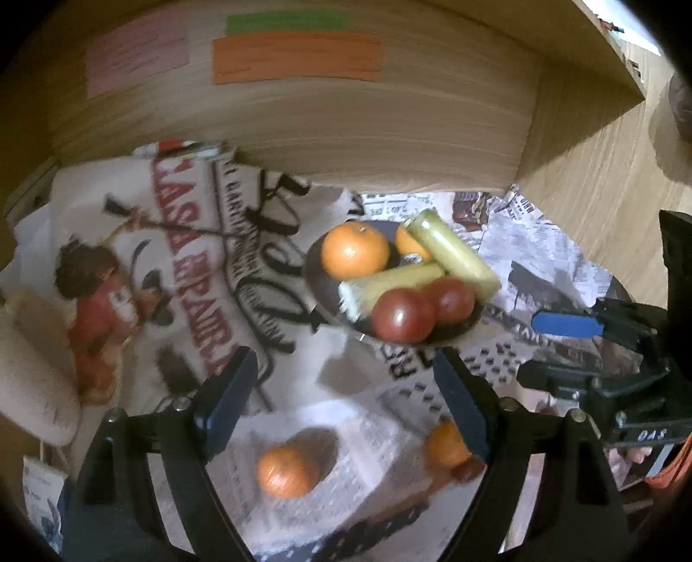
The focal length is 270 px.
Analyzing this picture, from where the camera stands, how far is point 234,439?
152 mm

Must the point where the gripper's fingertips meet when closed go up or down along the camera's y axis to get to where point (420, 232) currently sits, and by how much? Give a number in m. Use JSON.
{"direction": "up", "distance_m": 0.078}

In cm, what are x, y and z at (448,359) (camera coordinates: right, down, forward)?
(4.2, 3.3, 10.0)

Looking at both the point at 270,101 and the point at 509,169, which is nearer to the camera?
the point at 270,101

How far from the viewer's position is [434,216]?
0.795 ft

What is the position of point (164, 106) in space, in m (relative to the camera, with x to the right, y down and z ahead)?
(-0.212, -0.201, 0.206)

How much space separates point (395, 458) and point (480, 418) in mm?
119

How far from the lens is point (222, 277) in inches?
10.12

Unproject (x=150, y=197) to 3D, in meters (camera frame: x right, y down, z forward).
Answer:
(-0.164, -0.068, 0.170)

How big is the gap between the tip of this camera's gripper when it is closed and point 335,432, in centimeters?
8.5

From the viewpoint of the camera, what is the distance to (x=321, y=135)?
303mm

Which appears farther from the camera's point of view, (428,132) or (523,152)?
(523,152)

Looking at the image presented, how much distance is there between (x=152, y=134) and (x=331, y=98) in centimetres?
22.6

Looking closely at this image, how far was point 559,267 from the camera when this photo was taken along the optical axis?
0.351m

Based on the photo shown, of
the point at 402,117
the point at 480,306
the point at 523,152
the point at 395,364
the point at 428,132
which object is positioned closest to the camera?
the point at 395,364

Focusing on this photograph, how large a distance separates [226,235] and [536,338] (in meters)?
0.342

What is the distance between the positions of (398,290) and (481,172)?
351 millimetres

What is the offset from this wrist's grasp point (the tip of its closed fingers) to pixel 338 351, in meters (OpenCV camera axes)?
(-0.006, 0.027, 0.091)

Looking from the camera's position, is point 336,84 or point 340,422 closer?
point 340,422

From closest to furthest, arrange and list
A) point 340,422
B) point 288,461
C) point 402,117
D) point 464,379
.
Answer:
point 464,379 < point 288,461 < point 340,422 < point 402,117

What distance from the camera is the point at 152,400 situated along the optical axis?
0.154m

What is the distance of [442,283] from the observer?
8.54 inches

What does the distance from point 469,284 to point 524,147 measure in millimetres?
379

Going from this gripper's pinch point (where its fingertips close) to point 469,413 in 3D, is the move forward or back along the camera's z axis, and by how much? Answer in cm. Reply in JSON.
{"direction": "back", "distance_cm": 5.6}

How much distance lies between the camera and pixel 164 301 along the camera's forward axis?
21.3 centimetres

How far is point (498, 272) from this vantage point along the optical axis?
0.313 metres

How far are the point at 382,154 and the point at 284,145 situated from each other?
0.137 metres
